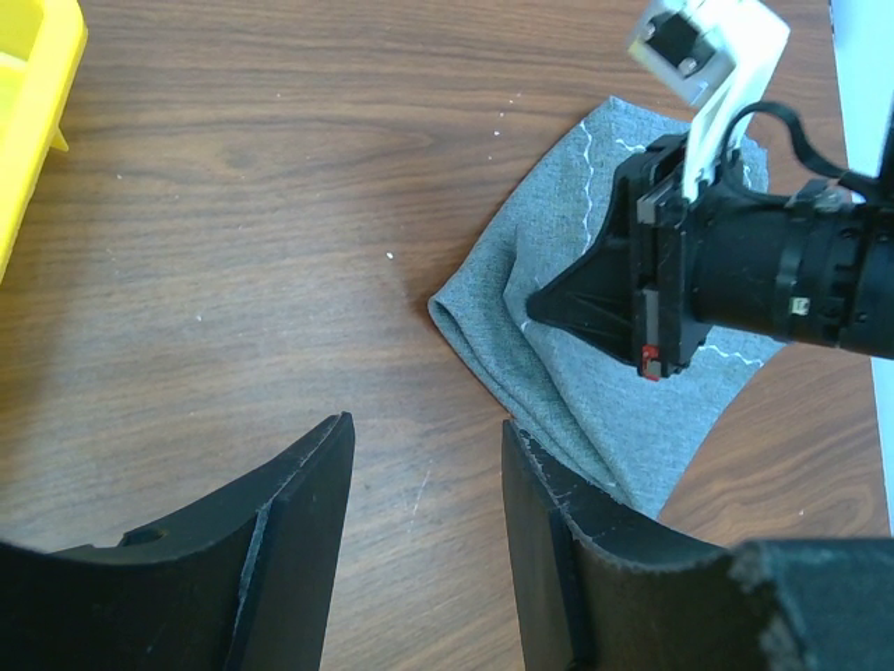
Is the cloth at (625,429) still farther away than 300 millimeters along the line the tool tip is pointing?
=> Nope.
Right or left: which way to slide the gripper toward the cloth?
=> Right.
